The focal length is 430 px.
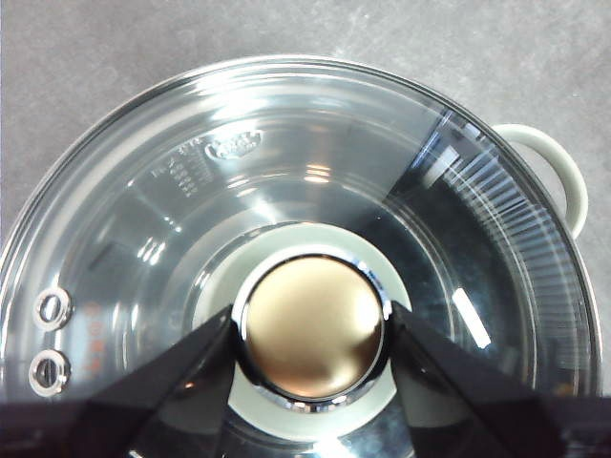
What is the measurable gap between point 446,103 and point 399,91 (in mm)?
19

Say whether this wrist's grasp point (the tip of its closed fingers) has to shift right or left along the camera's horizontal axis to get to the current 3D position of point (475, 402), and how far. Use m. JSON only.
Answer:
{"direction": "right", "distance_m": 0.029}

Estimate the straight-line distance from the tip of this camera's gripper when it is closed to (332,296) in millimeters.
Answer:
22

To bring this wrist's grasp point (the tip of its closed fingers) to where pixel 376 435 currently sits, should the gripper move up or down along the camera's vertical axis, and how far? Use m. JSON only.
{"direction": "down", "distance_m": 0.042}

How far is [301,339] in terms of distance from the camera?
0.111 metres

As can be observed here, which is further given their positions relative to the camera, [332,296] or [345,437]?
[345,437]

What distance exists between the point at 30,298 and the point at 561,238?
20.0cm

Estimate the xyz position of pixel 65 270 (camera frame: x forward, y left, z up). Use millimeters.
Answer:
(162, 92, -15)

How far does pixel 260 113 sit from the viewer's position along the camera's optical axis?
0.177m

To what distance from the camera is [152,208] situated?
0.580 feet

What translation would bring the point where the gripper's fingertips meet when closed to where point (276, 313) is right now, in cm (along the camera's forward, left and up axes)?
(-2.0, 0.9, 0.5)

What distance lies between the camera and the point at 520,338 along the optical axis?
17.7 centimetres

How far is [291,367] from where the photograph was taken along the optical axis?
110 mm

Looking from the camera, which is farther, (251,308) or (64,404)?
(251,308)

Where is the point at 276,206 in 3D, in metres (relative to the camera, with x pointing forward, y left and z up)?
(0.188, 0.016, 0.010)

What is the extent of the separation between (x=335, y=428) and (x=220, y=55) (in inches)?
12.29

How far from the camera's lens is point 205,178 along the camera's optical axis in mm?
182

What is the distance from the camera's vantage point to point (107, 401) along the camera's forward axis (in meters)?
0.075

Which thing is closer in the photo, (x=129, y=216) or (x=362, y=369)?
(x=362, y=369)

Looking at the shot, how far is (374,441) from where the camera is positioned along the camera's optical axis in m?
0.145

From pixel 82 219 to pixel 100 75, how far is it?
0.231 m

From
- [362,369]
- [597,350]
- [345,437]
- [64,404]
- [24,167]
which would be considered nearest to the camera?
[64,404]

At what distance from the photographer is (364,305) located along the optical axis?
11.3cm

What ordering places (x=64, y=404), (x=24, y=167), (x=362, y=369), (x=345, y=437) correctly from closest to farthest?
1. (x=64, y=404)
2. (x=362, y=369)
3. (x=345, y=437)
4. (x=24, y=167)

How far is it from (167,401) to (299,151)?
0.412 ft

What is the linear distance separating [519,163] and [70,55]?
0.346m

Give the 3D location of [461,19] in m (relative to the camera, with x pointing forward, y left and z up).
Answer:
(0.375, -0.128, 0.181)
